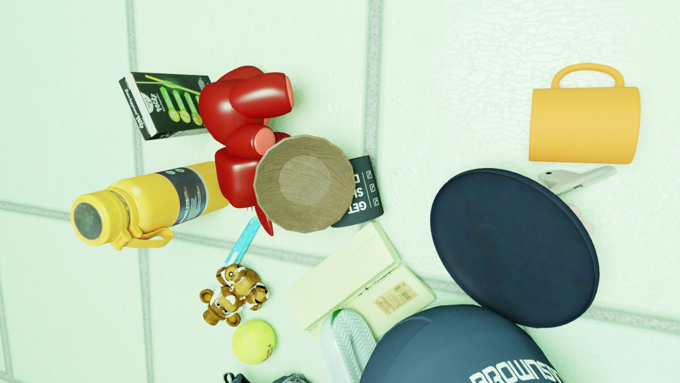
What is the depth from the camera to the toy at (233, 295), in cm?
74.1
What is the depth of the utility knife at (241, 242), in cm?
74.1
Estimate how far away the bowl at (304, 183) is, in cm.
57.5
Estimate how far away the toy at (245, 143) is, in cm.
64.3
